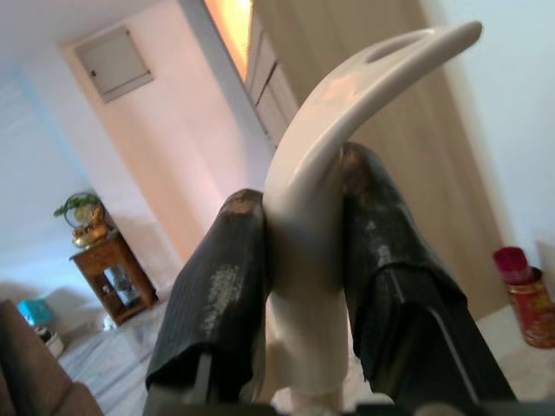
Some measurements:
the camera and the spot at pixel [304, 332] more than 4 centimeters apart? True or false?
True.
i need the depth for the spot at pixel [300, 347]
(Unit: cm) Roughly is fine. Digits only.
9
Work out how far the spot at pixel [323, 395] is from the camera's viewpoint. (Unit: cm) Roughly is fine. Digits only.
10
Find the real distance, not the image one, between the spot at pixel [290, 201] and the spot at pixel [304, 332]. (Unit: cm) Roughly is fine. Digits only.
4
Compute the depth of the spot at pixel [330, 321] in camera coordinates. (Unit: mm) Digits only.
90
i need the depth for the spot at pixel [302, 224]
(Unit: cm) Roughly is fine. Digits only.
8
